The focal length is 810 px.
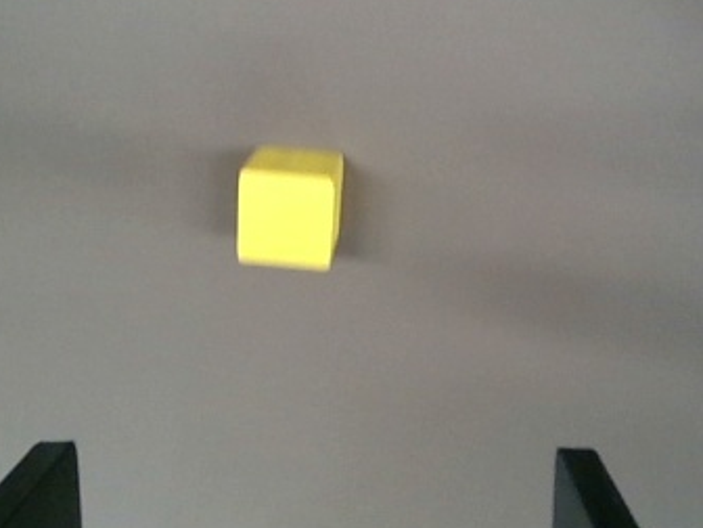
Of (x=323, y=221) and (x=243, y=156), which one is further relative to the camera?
(x=243, y=156)

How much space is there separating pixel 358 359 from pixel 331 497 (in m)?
0.105

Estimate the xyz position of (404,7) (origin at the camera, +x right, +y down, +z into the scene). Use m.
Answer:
(0.028, -0.137, 0.420)

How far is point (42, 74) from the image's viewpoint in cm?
45.2

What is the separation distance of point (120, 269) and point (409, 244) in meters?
0.175

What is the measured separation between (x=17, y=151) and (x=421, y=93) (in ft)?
0.777

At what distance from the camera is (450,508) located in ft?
1.790

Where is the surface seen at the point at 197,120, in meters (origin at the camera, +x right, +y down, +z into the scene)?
(-0.087, -0.081, 0.455)

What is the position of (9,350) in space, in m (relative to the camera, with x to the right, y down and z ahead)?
(-0.216, 0.054, 0.526)

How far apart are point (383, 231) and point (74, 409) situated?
0.237 meters

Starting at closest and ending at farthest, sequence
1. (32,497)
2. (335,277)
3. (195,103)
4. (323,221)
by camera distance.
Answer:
(32,497) < (323,221) < (195,103) < (335,277)

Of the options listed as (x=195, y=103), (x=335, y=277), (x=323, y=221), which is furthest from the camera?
(x=335, y=277)

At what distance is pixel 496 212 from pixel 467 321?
7.1 cm

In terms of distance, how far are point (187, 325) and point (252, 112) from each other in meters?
0.142

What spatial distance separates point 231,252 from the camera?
48.6 cm

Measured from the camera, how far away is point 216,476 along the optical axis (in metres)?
0.551

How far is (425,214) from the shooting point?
18.35 inches

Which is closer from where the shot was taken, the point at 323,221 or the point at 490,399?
the point at 323,221

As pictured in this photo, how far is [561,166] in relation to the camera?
0.447m

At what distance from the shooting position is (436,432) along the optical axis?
1.717ft

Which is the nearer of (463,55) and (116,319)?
(463,55)

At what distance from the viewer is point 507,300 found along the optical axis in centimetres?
48.3

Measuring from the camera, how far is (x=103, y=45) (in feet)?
1.450
